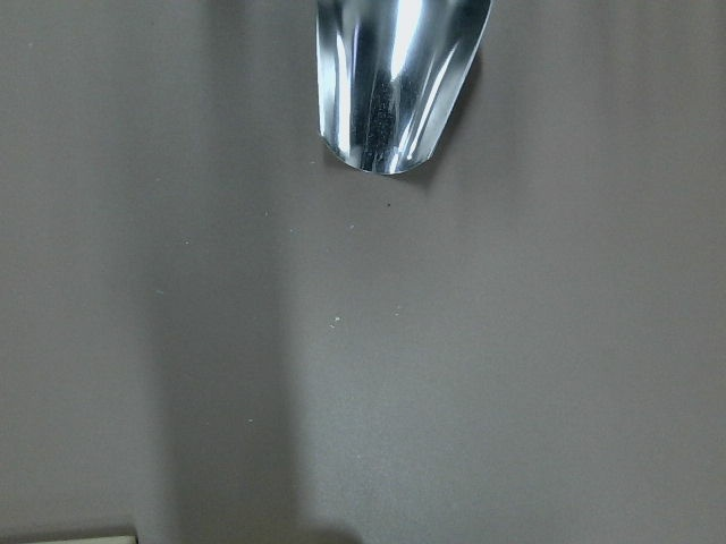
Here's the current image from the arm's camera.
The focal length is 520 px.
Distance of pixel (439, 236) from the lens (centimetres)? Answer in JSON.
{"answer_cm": 33.6}
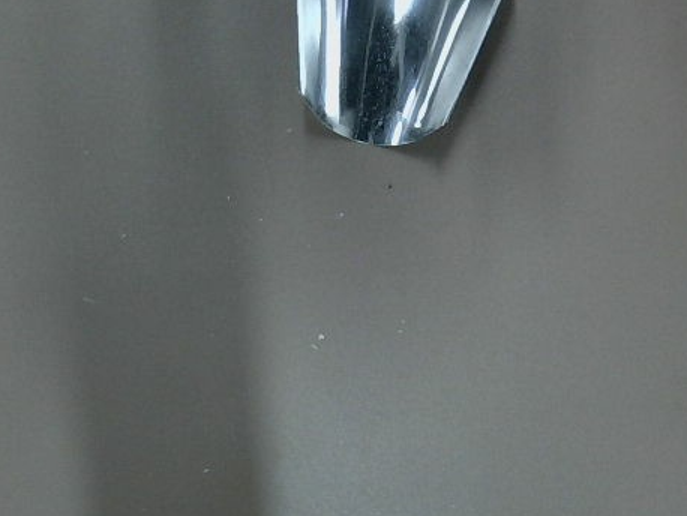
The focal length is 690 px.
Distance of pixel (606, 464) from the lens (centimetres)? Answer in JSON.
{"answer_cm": 33.9}
